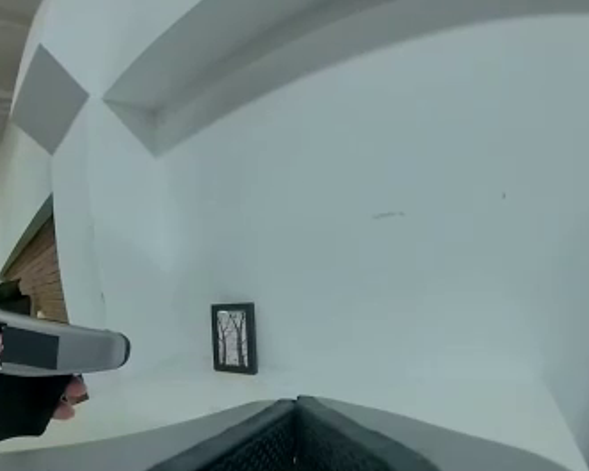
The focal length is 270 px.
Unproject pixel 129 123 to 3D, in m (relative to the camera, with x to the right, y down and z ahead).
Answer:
(-0.446, -0.314, 0.655)

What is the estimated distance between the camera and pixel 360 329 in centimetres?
43.7

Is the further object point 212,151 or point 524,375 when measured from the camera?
point 212,151

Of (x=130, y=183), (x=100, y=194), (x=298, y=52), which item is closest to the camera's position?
(x=298, y=52)

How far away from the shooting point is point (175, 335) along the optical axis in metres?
0.66

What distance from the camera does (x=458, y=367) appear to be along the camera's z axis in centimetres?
35.4

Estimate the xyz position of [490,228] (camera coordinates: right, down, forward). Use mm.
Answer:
(283, -17, 341)

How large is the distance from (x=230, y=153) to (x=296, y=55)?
0.792ft

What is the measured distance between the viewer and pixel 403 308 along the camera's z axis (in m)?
0.40

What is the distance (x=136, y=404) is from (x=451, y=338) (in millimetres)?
577

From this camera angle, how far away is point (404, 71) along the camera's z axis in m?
0.40

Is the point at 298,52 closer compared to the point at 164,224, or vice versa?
the point at 298,52

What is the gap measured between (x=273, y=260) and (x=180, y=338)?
383 millimetres

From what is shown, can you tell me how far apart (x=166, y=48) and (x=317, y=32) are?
31.8cm

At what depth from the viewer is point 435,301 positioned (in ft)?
1.24

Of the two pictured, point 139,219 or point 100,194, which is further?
point 139,219

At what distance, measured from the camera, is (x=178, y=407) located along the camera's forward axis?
0.40 metres

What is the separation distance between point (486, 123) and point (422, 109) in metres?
0.10

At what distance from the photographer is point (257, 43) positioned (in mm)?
536

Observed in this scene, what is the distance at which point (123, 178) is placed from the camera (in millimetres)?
625

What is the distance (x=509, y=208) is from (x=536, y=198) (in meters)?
0.04

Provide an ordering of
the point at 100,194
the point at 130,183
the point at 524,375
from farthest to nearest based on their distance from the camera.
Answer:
the point at 130,183
the point at 100,194
the point at 524,375

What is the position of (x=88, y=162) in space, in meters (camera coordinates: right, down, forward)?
(-0.491, -0.186, 0.556)
